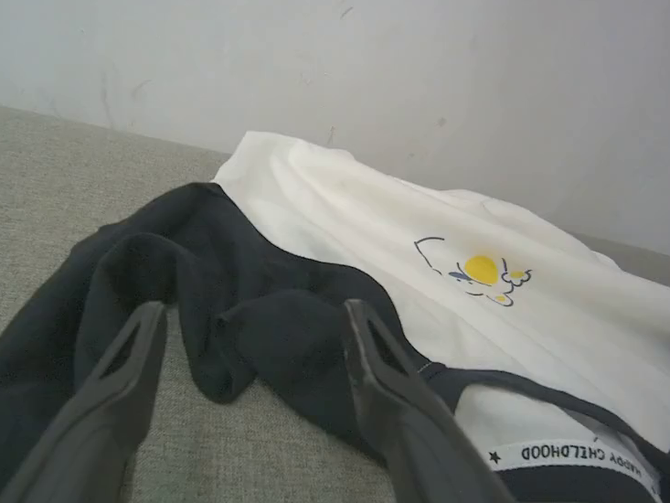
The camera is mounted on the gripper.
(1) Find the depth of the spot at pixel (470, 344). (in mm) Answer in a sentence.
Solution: The spot at pixel (470, 344) is at a depth of 249 millimetres.
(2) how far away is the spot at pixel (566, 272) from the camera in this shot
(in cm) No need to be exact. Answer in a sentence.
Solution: From the lens, the spot at pixel (566, 272) is about 32 centimetres away.
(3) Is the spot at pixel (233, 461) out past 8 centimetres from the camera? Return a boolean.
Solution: True
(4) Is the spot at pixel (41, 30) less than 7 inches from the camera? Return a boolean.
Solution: False
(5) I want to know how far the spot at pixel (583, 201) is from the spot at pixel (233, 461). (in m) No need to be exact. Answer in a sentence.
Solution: Between the spot at pixel (583, 201) and the spot at pixel (233, 461), the distance is 0.65 metres.
